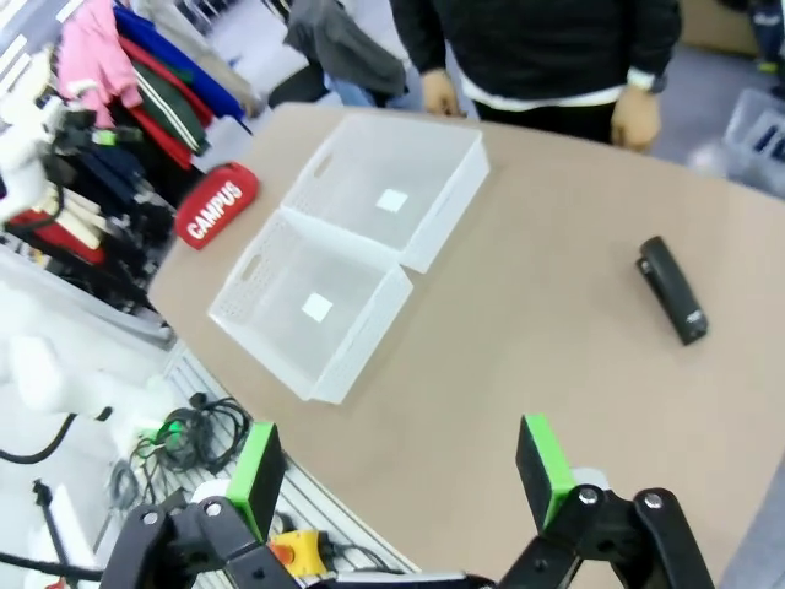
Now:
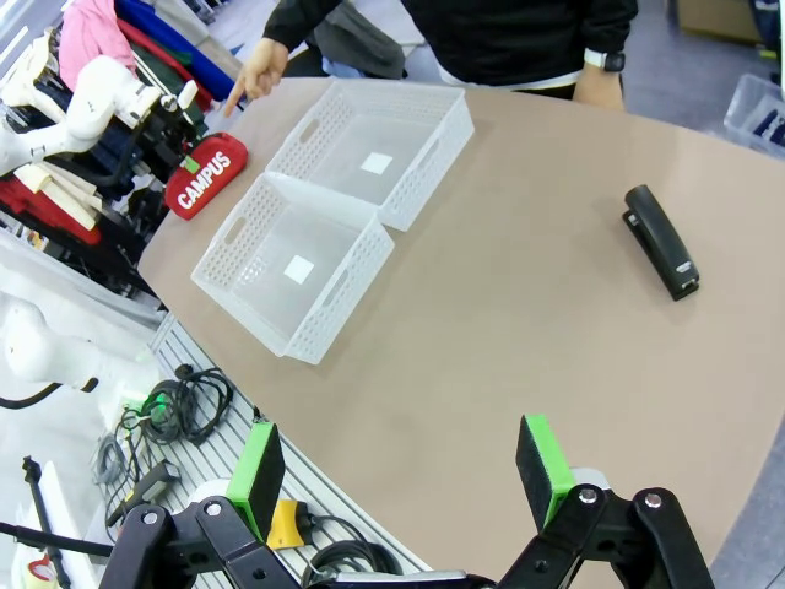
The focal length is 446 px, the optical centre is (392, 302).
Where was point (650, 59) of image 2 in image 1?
hidden
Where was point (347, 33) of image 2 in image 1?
[349, 50]
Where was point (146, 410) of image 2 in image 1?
[161, 438]
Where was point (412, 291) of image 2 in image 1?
[432, 334]
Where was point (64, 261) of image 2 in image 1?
[65, 277]
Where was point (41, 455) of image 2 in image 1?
[51, 479]
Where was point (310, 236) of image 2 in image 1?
[327, 273]
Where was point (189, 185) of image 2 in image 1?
[199, 215]
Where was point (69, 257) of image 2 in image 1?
[70, 272]
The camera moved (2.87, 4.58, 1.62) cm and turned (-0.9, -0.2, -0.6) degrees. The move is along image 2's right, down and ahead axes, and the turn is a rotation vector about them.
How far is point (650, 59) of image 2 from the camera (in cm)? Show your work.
Same point in image 1: hidden, so can't triangulate
Depth: about 159.7 cm
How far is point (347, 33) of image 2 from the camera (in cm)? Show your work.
Same point in image 1: (349, 50)
Lens distortion: too large to triangulate
Depth: about 184.0 cm
